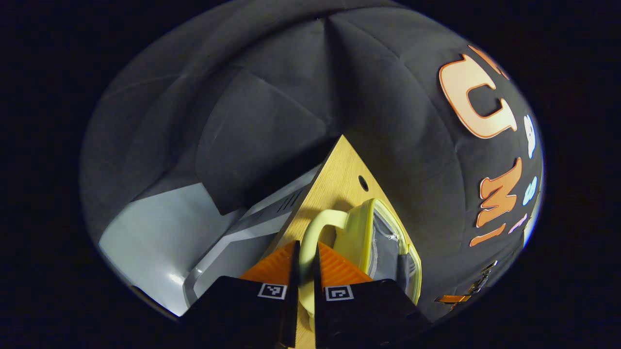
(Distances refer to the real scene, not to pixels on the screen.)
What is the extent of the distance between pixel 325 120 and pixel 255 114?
0.771ft

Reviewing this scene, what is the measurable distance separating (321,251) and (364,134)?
45.6 cm

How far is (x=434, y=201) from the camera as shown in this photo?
0.418m

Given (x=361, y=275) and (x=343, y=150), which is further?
(x=343, y=150)

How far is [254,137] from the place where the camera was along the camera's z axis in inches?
20.21

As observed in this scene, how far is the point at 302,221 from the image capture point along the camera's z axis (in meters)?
0.189

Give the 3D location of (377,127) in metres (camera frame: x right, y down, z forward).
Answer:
(0.213, -0.178, 0.434)

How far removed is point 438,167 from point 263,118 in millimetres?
608

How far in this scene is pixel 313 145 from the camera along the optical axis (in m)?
0.543

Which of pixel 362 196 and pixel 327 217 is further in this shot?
pixel 362 196

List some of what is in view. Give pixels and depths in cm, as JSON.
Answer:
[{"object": "lid-side handle", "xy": [315, 237], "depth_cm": 13.0}]

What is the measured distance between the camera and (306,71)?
371 mm

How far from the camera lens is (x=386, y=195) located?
1.776 ft

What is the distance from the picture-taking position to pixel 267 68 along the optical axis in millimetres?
353

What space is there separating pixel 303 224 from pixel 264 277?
0.114 m

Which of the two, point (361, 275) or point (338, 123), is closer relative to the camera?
point (361, 275)

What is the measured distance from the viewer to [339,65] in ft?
1.111

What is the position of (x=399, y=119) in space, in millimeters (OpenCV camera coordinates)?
(270, -197, 383)
